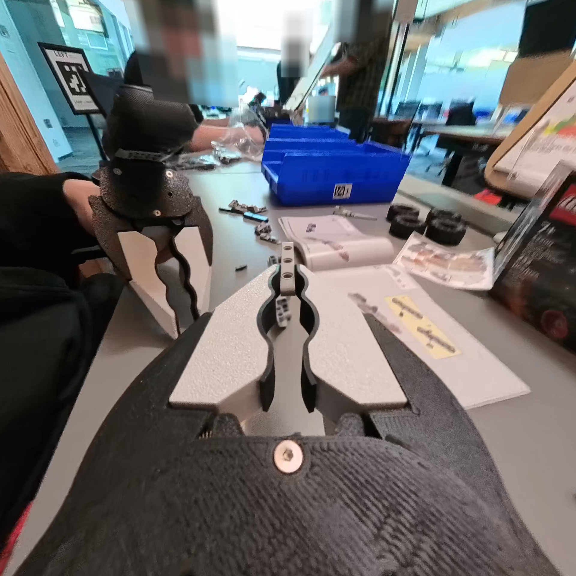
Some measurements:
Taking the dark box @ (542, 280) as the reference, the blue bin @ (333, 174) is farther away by 9.9 inches.
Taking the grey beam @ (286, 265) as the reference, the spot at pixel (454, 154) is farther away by 77.4 inches.
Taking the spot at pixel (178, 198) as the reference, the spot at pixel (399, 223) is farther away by 7.2 inches.
